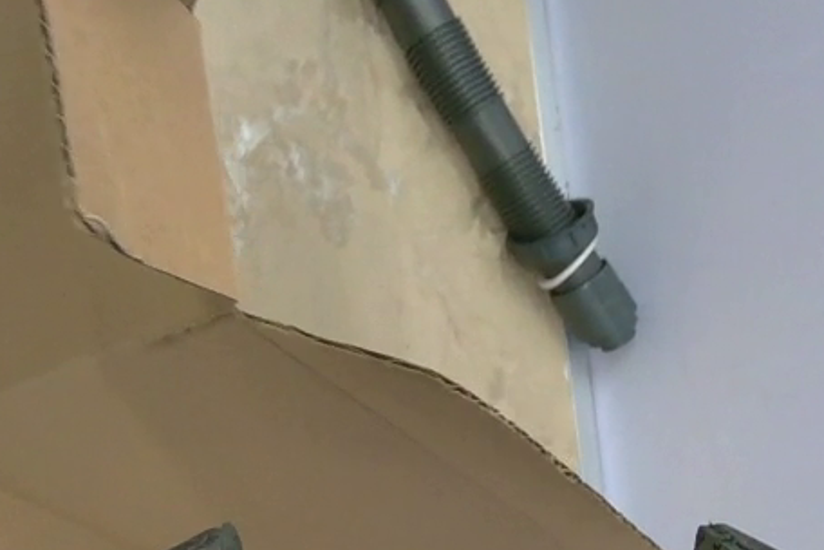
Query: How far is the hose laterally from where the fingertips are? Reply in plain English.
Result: The side offset from the fingertips to the hose works out to 2.1 in right.
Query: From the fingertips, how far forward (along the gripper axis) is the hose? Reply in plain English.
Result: In the gripper's forward direction, the gap from the tips to the hose measures 15.0 in.
